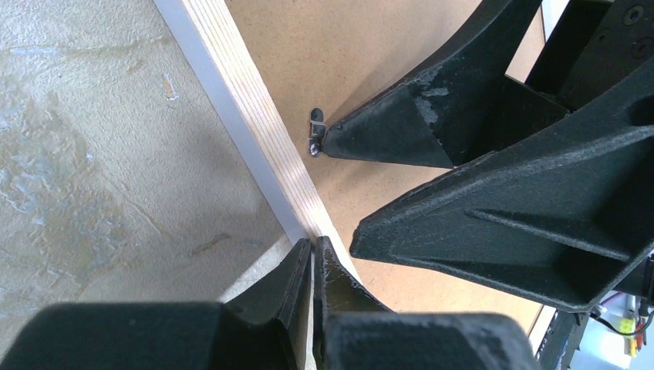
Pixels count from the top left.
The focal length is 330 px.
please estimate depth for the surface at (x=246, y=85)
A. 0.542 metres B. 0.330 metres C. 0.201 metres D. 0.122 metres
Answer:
D
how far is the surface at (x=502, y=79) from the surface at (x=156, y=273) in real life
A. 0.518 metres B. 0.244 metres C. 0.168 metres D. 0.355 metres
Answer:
C
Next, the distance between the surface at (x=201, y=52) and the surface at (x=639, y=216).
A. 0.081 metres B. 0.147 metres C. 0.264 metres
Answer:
B
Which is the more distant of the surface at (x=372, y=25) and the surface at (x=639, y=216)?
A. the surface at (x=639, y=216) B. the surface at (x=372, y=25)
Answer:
B
